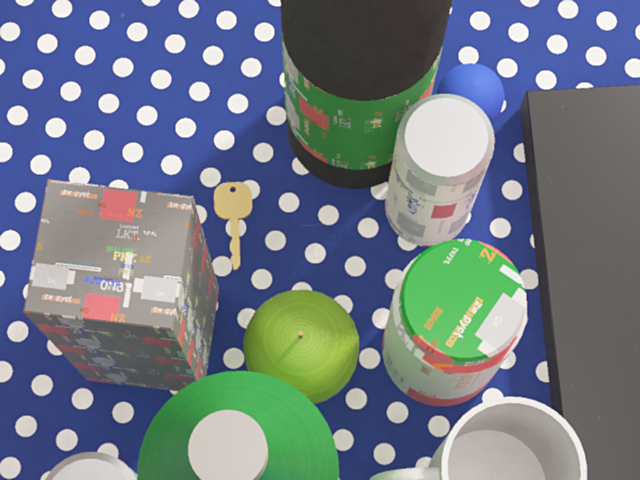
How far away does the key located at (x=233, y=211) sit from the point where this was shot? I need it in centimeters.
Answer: 87.2 cm
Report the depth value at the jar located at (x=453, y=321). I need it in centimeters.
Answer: 71.4 cm
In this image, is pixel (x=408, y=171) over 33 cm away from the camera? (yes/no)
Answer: Yes
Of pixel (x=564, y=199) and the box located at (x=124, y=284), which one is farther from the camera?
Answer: Pixel (x=564, y=199)
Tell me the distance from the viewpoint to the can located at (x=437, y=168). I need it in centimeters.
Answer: 74.3 cm
